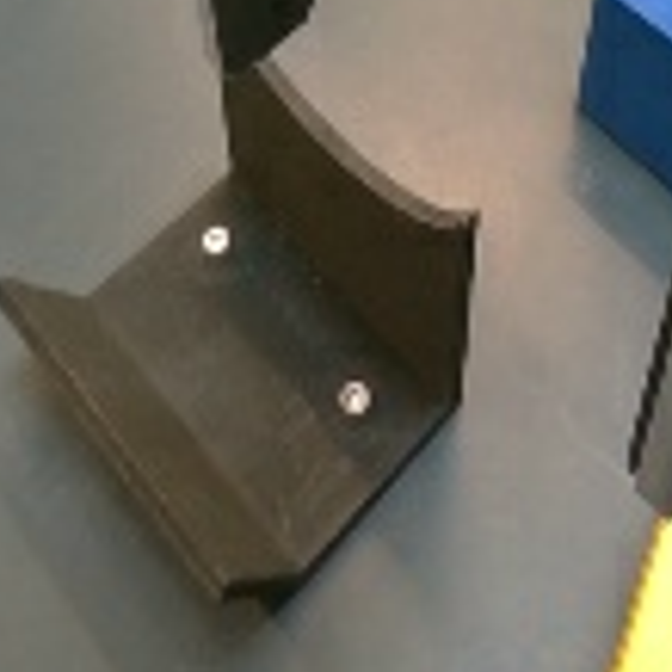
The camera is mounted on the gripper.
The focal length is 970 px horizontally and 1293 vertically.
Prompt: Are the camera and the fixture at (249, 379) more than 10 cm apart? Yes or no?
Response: yes

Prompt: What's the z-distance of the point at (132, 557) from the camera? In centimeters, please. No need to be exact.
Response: about 32 cm

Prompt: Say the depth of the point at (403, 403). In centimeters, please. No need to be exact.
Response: about 34 cm

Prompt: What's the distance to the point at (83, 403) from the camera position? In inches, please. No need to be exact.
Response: about 12 in

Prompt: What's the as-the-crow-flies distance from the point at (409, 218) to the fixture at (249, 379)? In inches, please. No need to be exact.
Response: about 3 in

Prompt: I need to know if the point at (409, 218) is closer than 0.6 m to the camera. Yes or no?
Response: yes

